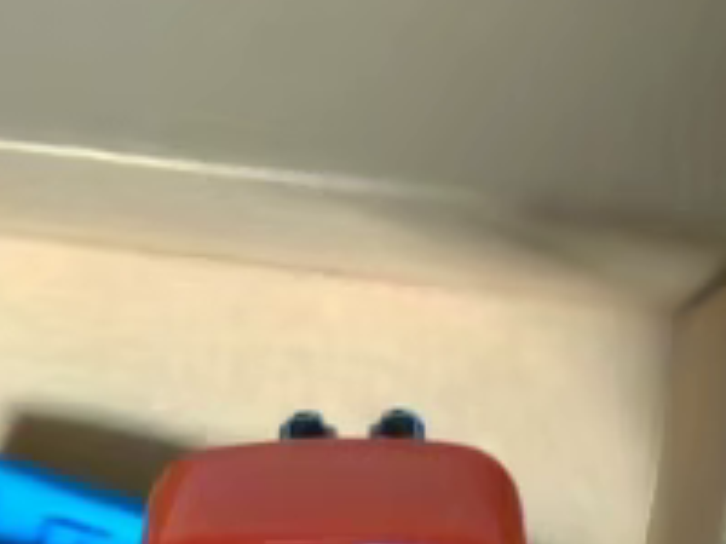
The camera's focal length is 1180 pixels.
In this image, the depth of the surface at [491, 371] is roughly 10.2 in.
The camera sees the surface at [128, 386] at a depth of 10.8 in.
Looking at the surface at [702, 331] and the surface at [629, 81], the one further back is the surface at [702, 331].
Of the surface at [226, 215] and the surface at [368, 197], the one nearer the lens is the surface at [368, 197].
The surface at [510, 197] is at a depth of 6.5 in.
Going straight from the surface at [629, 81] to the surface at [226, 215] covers 2.9 in.
